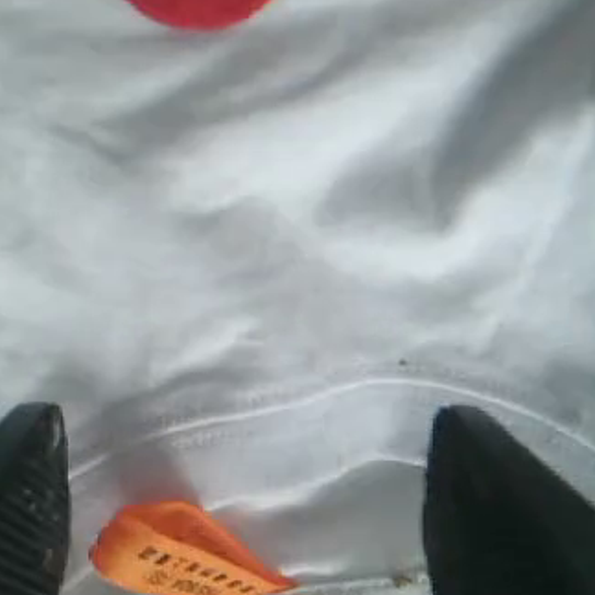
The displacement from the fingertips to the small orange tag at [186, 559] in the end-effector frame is 1.0 cm to the left, 4.8 cm down and 3.7 cm forward.
